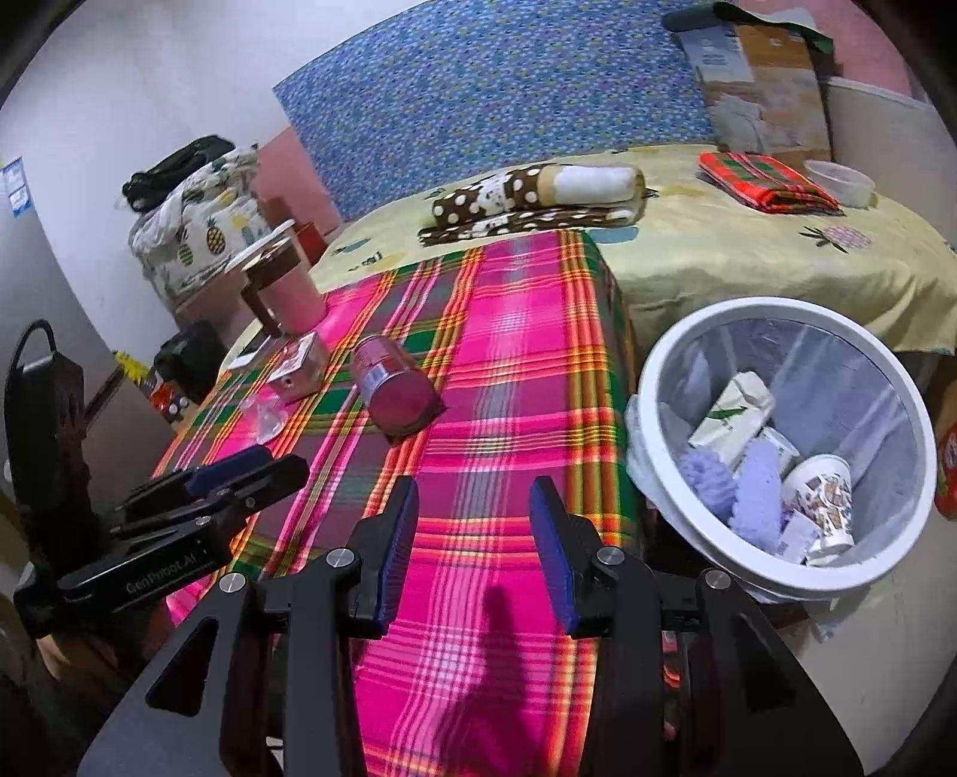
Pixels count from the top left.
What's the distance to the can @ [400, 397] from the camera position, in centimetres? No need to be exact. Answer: approximately 25 centimetres
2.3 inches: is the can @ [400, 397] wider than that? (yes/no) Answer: no
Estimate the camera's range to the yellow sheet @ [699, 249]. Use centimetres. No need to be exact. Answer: approximately 46 centimetres
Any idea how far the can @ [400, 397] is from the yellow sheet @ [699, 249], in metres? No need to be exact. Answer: approximately 0.51 metres
